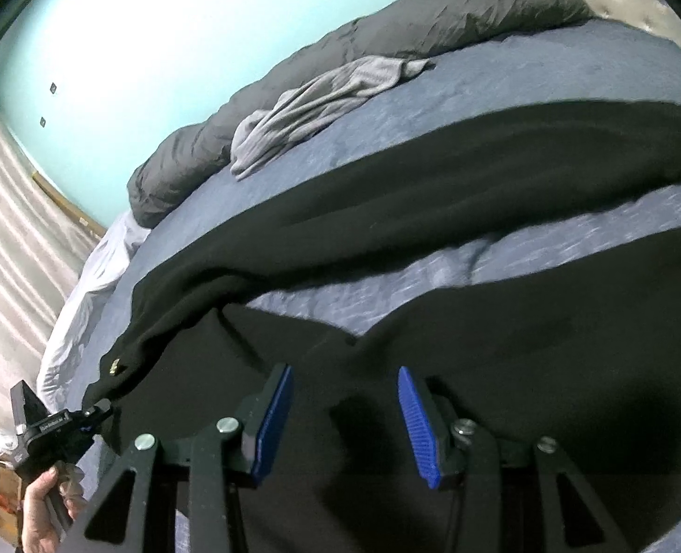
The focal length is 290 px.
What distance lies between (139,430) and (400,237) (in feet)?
1.05

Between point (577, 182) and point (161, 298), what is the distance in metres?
0.44

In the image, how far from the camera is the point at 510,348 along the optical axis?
0.12 m

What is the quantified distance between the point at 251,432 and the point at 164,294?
308mm

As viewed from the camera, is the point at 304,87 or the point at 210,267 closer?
the point at 210,267

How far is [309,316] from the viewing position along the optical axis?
0.21 meters

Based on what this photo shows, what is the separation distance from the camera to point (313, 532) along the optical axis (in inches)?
3.78

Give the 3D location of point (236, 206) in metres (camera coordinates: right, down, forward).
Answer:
(-0.191, -0.131, 0.499)

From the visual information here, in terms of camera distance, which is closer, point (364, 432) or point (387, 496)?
point (387, 496)

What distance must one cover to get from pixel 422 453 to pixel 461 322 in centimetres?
7.9

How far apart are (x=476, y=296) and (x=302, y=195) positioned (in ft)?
0.72

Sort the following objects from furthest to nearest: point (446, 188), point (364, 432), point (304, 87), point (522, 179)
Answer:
point (304, 87)
point (446, 188)
point (522, 179)
point (364, 432)

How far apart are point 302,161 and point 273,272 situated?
30.0cm

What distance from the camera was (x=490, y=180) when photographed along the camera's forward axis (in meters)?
0.18

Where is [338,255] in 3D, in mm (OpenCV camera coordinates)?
(-1, -15, 207)

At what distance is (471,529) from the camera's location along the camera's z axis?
37 millimetres

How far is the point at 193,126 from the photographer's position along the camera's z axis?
94.1 centimetres

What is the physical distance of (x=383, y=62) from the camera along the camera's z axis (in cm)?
53.5

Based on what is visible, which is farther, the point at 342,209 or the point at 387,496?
the point at 342,209

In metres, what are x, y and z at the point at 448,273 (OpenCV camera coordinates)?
(0.065, -0.002, 0.164)

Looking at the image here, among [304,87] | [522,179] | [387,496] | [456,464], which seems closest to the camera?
[456,464]

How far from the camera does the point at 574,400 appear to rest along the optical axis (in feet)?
0.27

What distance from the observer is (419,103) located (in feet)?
1.31
